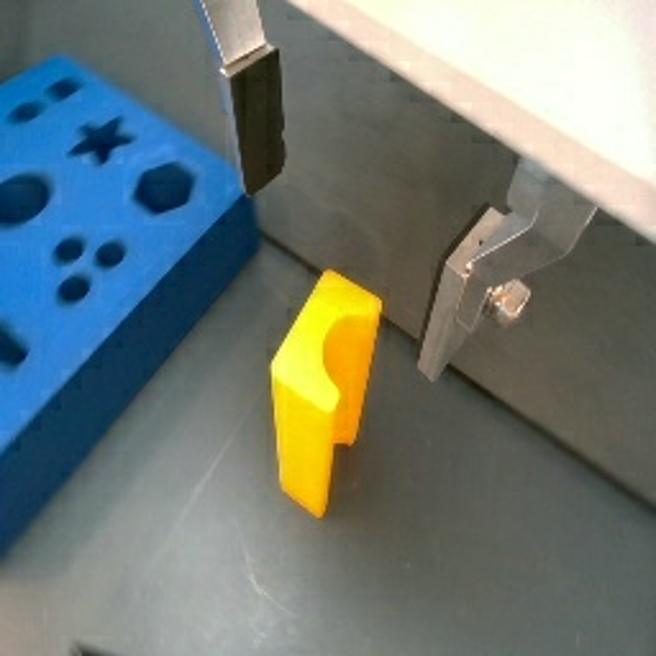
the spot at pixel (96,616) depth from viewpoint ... 20.4 cm
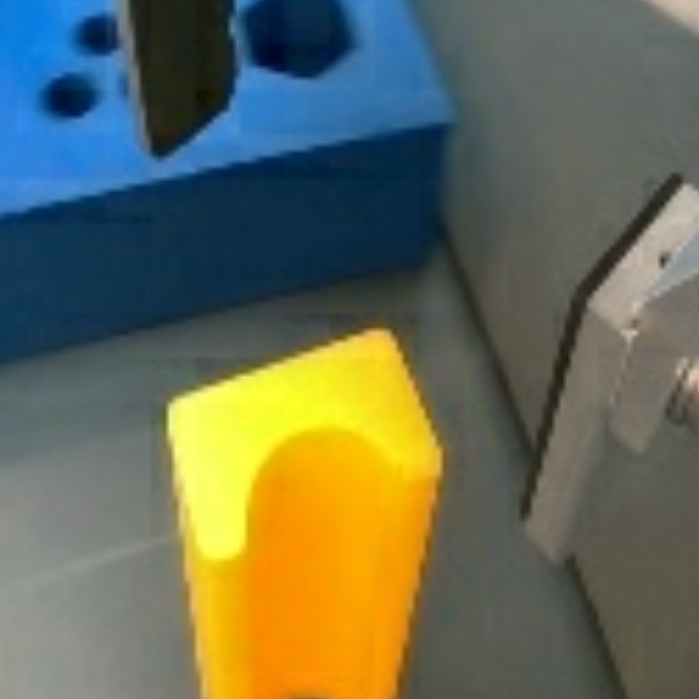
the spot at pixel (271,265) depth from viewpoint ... 31.0 cm
